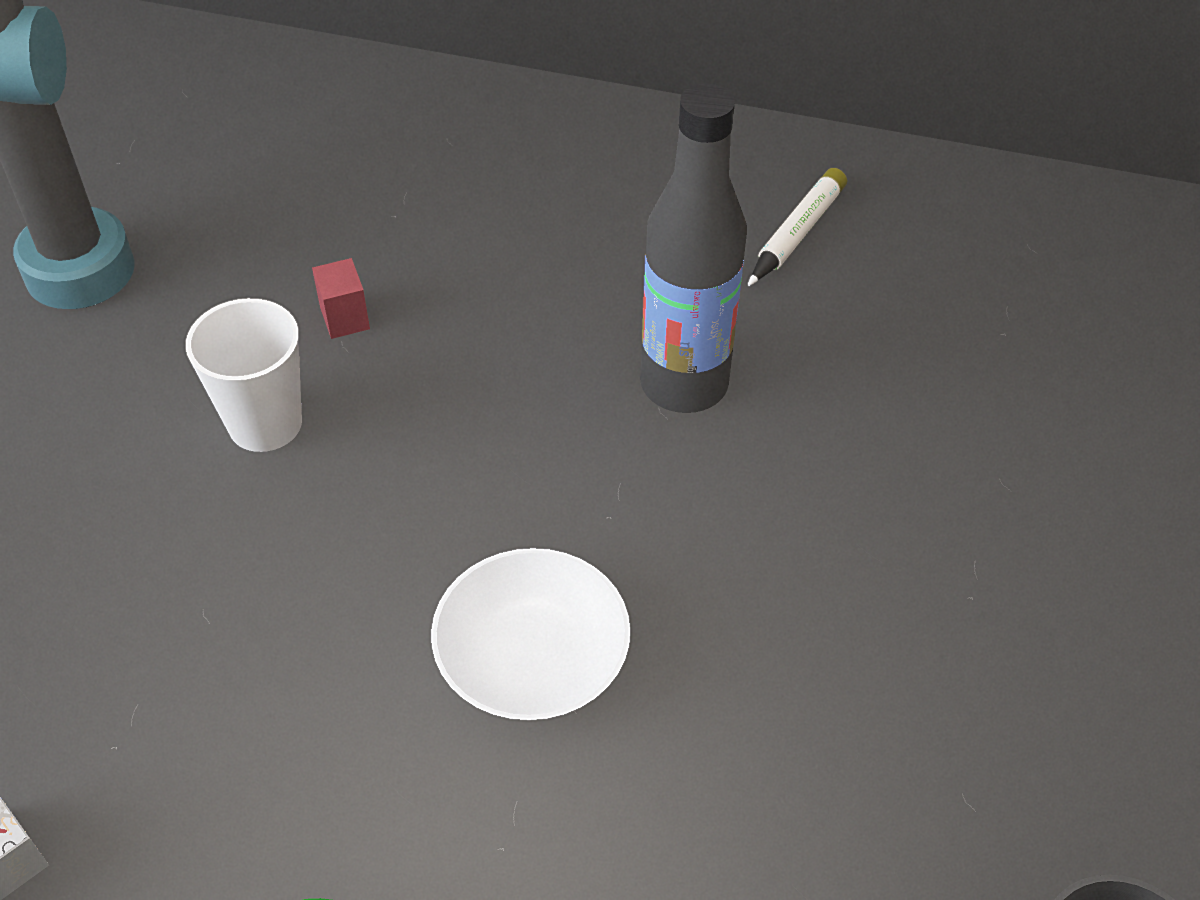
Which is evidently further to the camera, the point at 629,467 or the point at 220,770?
the point at 629,467

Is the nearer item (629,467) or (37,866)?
(37,866)

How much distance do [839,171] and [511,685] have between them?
1.595 feet

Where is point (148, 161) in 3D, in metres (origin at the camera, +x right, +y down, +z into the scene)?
(-0.347, -0.221, 1.102)

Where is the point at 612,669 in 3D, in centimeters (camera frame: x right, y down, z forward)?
(0.7, 12.3, 80.3)

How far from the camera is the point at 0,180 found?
3.565ft

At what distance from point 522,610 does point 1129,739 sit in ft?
1.154

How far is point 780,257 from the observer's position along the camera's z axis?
102.2 centimetres

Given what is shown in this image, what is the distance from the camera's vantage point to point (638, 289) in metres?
1.020

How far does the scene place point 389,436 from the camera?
3.067ft

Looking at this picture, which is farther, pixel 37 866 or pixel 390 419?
pixel 390 419

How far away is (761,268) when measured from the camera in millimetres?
1016

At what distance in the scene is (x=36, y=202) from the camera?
942mm

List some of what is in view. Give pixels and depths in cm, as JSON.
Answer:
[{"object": "cup", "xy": [244, 350], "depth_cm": 92.1}, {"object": "bottle", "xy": [694, 262], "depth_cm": 84.2}]

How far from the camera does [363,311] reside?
3.213 feet

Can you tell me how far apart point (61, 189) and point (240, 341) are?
163mm

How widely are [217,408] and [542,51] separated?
44.1 cm

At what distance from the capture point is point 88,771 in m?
0.786
